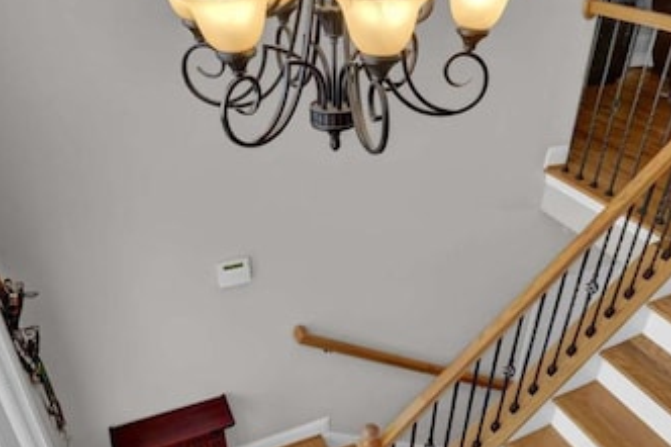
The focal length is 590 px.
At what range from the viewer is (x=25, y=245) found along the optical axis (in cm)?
247

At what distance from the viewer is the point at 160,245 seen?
8.85ft

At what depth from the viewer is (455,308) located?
3.67 meters

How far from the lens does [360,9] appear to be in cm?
103

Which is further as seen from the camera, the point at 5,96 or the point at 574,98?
the point at 574,98

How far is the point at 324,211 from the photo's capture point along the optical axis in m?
2.96

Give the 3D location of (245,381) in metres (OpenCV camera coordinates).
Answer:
(-0.48, 0.87, 3.24)

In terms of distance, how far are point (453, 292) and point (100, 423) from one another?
208cm

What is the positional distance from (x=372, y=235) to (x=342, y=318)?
1.74ft

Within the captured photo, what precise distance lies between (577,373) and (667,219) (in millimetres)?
934

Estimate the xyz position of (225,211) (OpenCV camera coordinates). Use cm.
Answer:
(-49, -5, 275)

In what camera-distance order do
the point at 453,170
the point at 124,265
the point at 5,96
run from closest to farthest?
the point at 5,96, the point at 124,265, the point at 453,170

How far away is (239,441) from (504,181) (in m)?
2.16

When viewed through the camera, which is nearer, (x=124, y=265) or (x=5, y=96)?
(x=5, y=96)

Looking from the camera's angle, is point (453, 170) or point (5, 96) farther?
point (453, 170)

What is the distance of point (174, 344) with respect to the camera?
117 inches

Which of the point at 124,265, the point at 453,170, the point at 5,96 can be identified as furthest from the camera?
the point at 453,170

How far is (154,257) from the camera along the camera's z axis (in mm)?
2710

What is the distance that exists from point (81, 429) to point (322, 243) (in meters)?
1.51

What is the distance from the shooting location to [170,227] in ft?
8.78

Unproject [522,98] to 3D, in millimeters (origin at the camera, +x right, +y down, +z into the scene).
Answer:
(1011, -662, 3163)

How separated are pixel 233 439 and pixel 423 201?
1.75 metres

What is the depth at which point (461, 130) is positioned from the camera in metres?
3.09
